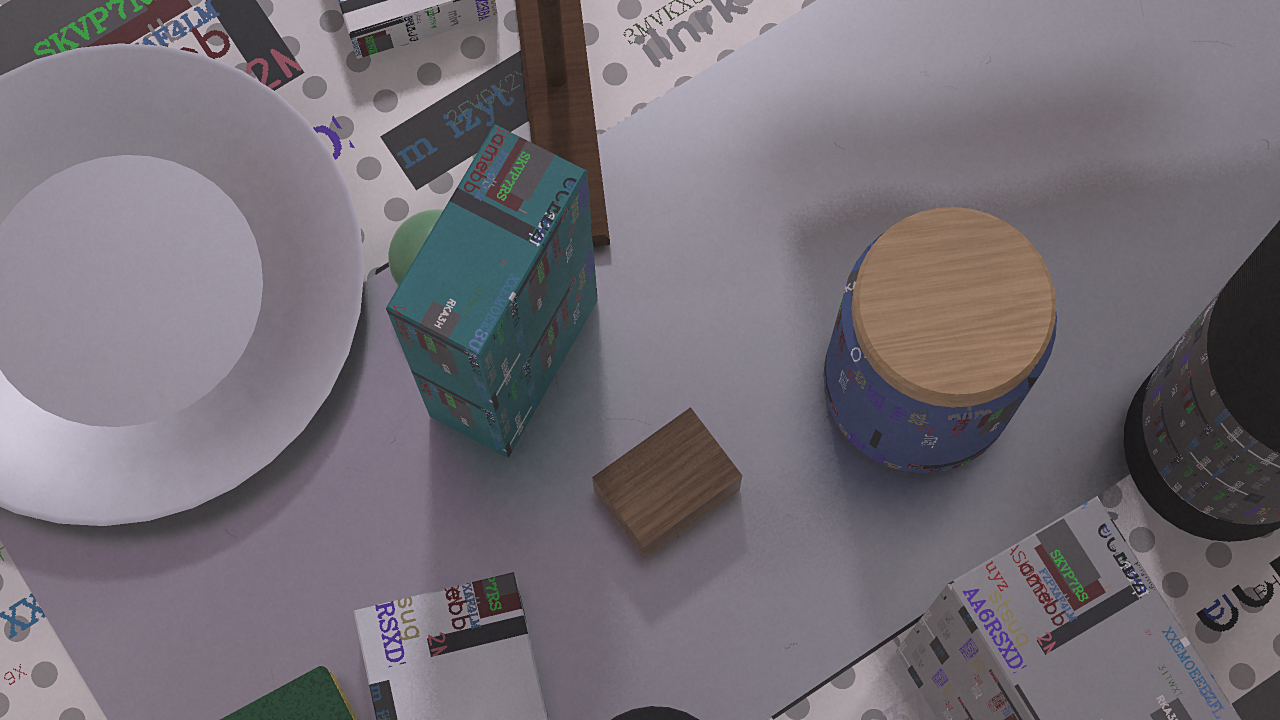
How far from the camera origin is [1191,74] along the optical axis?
1040 millimetres

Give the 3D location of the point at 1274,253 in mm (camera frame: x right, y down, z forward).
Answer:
(217, -36, 769)

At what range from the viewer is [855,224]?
102.2cm

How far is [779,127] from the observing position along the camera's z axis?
103.5 cm

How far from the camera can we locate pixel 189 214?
102.1 cm

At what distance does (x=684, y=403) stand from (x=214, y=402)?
20.9cm

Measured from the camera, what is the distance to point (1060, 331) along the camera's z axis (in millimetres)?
1008

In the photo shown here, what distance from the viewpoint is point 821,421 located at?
998 mm

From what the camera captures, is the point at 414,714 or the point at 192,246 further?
the point at 192,246

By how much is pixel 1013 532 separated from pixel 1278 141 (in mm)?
223

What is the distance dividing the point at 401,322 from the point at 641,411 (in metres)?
0.185

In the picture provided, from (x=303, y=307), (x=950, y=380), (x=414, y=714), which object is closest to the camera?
(x=950, y=380)

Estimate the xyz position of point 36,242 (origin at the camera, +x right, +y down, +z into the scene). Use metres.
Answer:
(-0.274, -0.053, 1.018)

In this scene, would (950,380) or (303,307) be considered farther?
(303,307)

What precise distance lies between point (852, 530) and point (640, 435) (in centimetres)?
10.2

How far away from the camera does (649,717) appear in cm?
91.2

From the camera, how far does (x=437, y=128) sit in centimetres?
103.6
